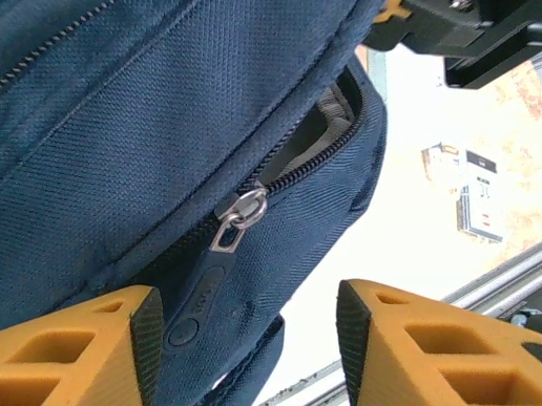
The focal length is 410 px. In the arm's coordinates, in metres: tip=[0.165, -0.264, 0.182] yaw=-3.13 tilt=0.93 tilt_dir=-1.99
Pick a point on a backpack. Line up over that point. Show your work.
Backpack: at (161, 149)
Where the gripper would land: (103, 306)
Offset right in the image ~ -0.026 m, ignoring height (the point only appears right of the landing spot because of the viewpoint)
Offset up in the image ~ 0.030 m
Image right, in the arm's axes = (cos(yaw), sin(yaw)) = (cos(-3.13), sin(-3.13)) = (-1.000, -0.012)
Image up, in the arm's axes = (-sin(yaw), cos(yaw)) = (0.012, -1.000)
Move = offset right * image right + offset up * image up = -0.026 * (-1.000, -0.012) + 0.030 * (0.012, -1.000) = (0.026, -0.030) m
Target = tip + move = (0.165, -0.264) + (0.026, -0.030) = (0.191, -0.294) m
Distance to move = sqrt(0.026**2 + (-0.030)**2) = 0.040 m
Lined up to begin with (within 0.02 m)? 0.040 >= 0.02, so no
